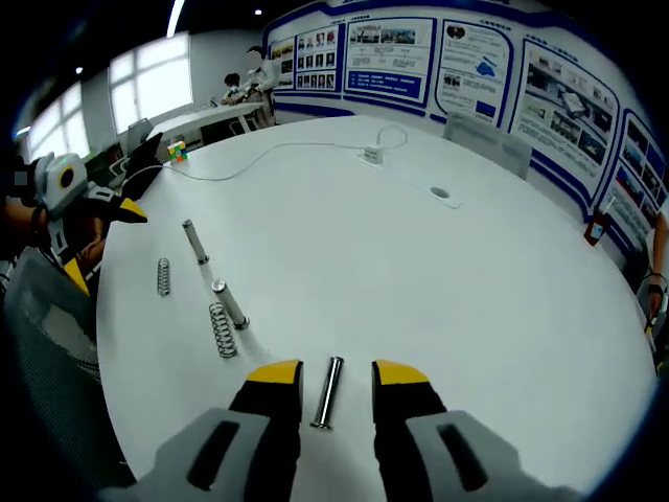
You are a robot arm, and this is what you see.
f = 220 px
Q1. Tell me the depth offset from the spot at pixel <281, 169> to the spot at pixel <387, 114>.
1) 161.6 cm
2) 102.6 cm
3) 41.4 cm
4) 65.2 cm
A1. 1

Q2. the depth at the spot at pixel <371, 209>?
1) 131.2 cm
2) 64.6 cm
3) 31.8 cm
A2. 3

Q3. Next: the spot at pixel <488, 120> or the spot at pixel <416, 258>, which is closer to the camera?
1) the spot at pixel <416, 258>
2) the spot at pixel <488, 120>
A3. 1

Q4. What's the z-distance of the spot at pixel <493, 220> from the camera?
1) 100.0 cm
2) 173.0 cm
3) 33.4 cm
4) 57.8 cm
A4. 3

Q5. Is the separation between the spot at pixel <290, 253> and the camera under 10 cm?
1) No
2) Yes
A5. 1

